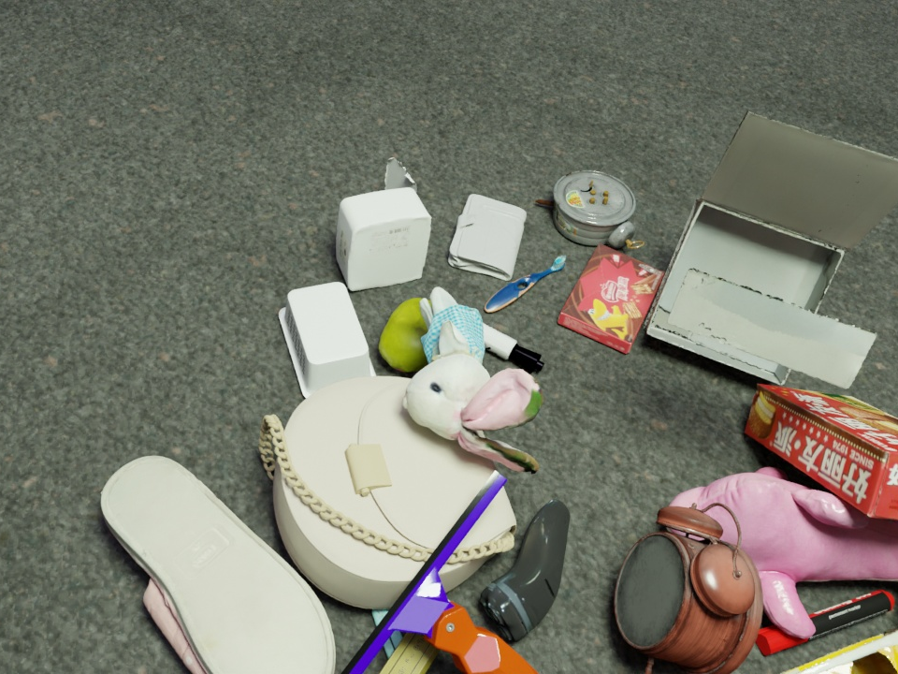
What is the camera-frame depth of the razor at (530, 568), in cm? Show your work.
Edges: (568, 508), (489, 623)
Physical span parallel to the image plane ~ 12.8 cm
Span in pixels = sqrt((568 - 489)**2 + (623 - 508)**2) = 140 px
Focal length ~ 860 px
Distance from the camera = focal length * physical span / span in pixels = 860 * 12.8 / 140 = 78.6 cm
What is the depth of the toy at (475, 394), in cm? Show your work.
Edges: (404, 391), (538, 466)
Physical span parallel to the image plane ~ 14.2 cm
Span in pixels = sqrt((538 - 404)**2 + (466 - 391)**2) = 154 px
Distance from the camera = focal length * physical span / span in pixels = 860 * 14.2 / 154 = 79.3 cm
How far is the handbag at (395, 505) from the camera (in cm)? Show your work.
Edges: (345, 379), (451, 589)
Physical span parallel to the image plane ~ 21.9 cm
Span in pixels = sqrt((451 - 345)**2 + (589 - 379)**2) = 235 px
Distance from the camera = focal length * physical span / span in pixels = 860 * 21.9 / 235 = 80.1 cm
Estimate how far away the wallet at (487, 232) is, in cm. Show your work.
Edges: (495, 199), (477, 273)
Physical span parallel to the image plane ~ 9.3 cm
Span in pixels = sqrt((495 - 477)**2 + (273 - 199)**2) = 76 px
Distance from the camera = focal length * physical span / span in pixels = 860 * 9.3 / 76 = 105.2 cm
